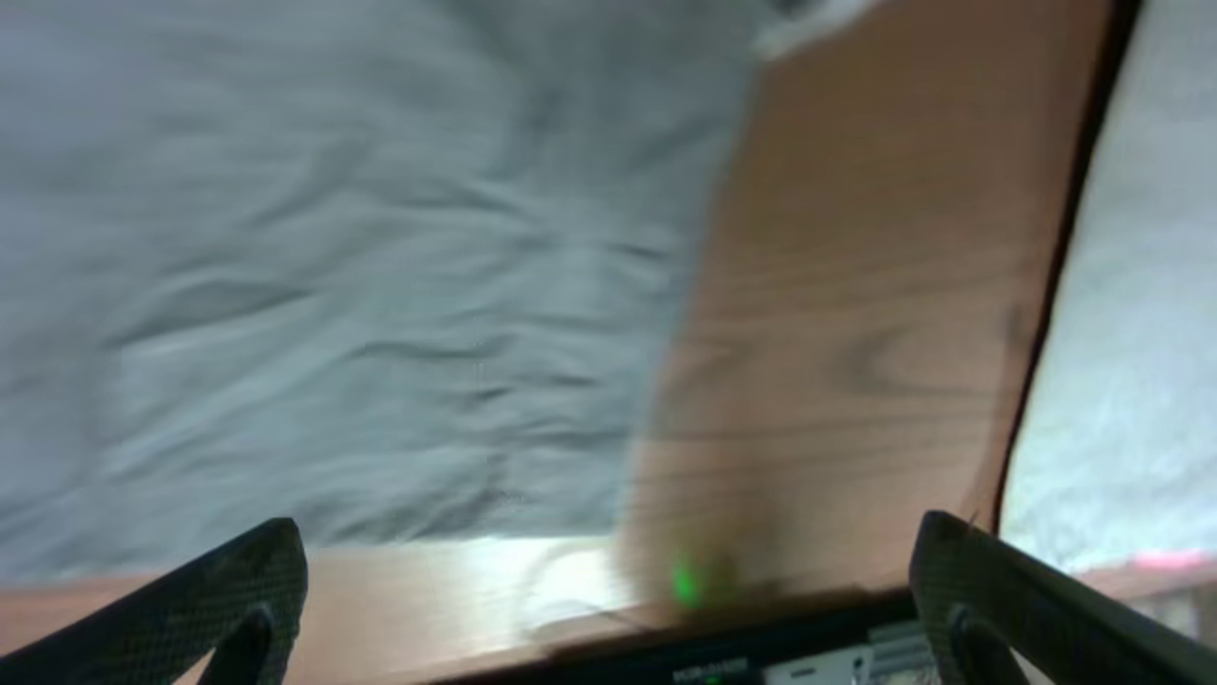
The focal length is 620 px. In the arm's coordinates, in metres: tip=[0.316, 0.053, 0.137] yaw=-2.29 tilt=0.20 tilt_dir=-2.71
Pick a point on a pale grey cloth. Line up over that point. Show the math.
Pale grey cloth: pixel (1113, 469)
Spot straight below the gripper: (532, 240)
Gap right in the picture ≈ 0.317 m
Gap up in the picture ≈ -0.152 m
Picture right, in the arm's axes = (cos(yaw), sin(yaw)) = (cos(-2.29), sin(-2.29)) = (-0.659, -0.752)
Picture up, in the arm's axes = (-sin(yaw), cos(yaw)) = (0.752, -0.659)
Move = gap right × picture right + gap up × picture up = 0.317 × (-0.659, -0.752) + (-0.152) × (0.752, -0.659) = (-0.323, -0.138) m
New position = tip + move = (0.316, 0.053) + (-0.323, -0.138) = (-0.007, -0.085) m
Length of the move = √((-0.323)² + (-0.138)²) = 0.351 m
Lined up to begin with (within 0.02 m)? 0.351 ≥ 0.02, so no
